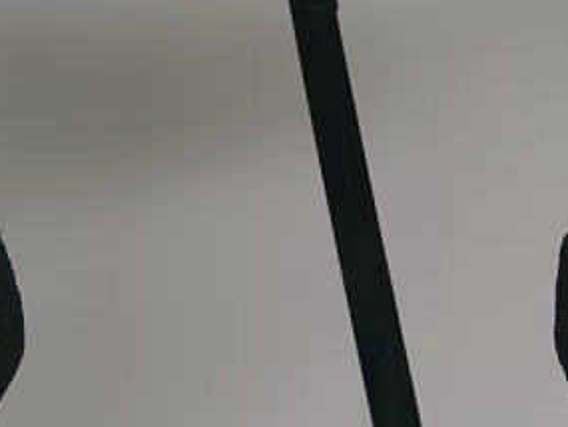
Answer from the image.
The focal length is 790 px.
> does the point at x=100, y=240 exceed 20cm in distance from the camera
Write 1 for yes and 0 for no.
1
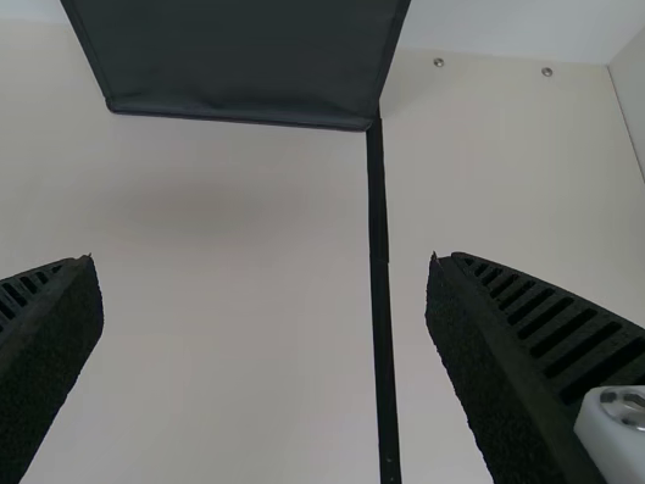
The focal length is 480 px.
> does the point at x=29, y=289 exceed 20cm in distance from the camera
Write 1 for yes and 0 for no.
0
